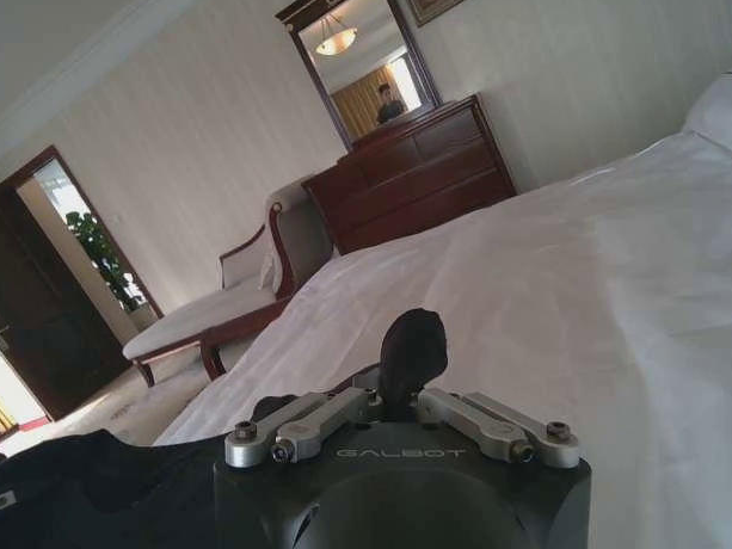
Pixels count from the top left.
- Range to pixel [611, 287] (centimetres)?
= 56.4
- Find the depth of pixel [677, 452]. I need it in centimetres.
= 32.6
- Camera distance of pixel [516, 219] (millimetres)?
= 1018
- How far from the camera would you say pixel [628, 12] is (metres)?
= 2.578
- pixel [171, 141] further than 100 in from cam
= Yep.
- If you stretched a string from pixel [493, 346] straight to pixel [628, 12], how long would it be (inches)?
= 112.1
